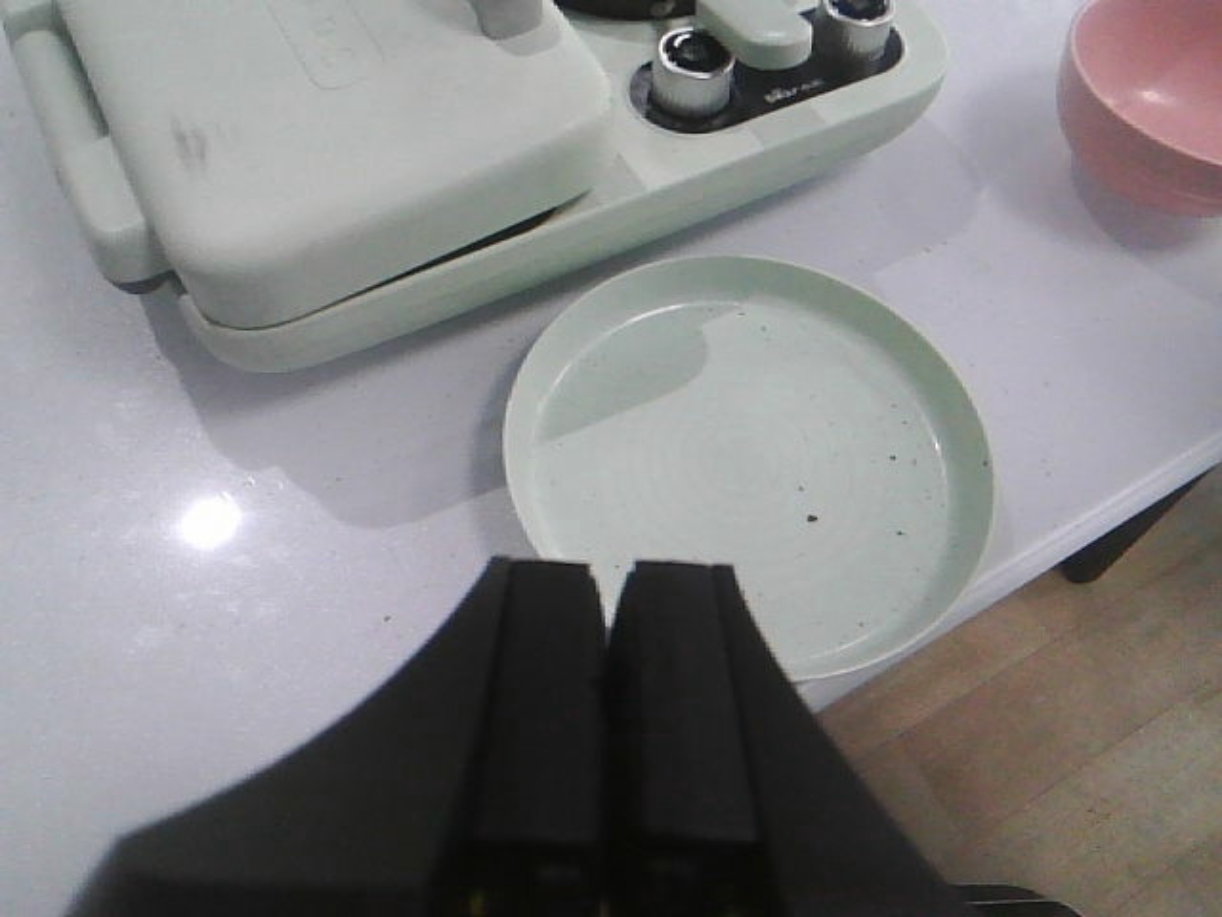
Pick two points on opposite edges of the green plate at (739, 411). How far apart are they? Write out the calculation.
Actual size: about 18.4 cm
Edge pixels: (524, 363), (982, 545)
Size in the image = sqrt((982 - 524)^2 + (545 - 363)^2) = 493 px
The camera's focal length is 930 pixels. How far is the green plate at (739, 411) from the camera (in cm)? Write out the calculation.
Distance = focal length * actual size / size in the image = 930 * 18.4 / 493 = 34.7 cm
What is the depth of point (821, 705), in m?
0.326
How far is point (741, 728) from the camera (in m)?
0.083
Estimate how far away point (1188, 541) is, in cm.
123.4
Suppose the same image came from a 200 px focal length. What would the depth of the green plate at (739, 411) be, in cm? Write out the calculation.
Distance = focal length * actual size / size in the image = 200 * 18.4 / 493 = 7.5 cm
